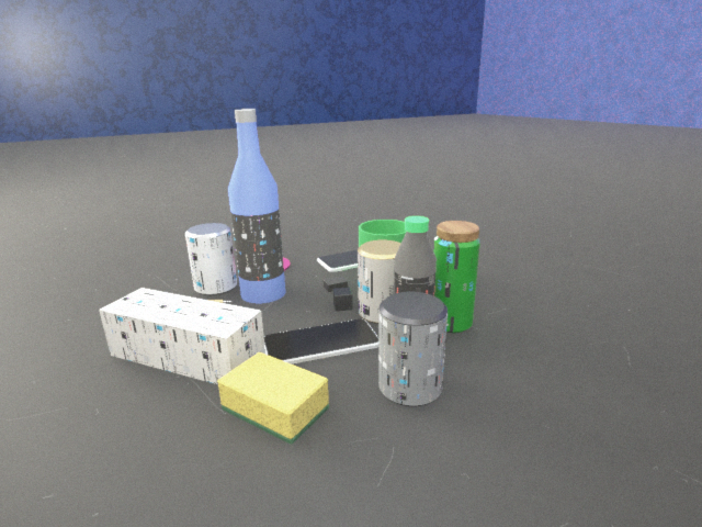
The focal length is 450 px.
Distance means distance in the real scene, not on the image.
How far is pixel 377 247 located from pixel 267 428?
0.303m

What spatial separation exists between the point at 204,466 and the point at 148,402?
13.2 cm

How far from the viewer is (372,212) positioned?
1.250 metres

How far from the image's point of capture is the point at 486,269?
85.7 cm

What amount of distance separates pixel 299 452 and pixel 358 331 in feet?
0.739

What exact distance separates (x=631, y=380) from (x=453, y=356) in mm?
207

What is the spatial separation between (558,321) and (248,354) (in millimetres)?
452

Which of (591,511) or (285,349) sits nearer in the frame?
(591,511)

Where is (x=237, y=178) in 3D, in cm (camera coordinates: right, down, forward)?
(-17.2, -12.8, 67.7)

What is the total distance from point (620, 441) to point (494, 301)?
312 mm

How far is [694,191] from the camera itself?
140.5 cm

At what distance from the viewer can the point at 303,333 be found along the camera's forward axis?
0.634 m

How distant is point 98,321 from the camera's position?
2.282ft

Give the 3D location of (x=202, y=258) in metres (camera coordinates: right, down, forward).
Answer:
(-0.246, -0.008, 0.743)

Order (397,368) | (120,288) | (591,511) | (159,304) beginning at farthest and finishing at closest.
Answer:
(120,288) > (159,304) > (397,368) > (591,511)

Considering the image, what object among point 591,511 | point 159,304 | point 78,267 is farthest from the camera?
point 78,267

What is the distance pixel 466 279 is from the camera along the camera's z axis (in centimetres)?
60.7

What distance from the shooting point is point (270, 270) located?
72.7 centimetres

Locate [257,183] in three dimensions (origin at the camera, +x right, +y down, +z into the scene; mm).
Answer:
(-141, -120, 675)

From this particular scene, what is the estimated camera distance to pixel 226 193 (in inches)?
59.05

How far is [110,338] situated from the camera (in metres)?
0.591

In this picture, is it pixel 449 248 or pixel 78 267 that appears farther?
pixel 78 267

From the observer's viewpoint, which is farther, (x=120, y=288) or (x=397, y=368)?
(x=120, y=288)
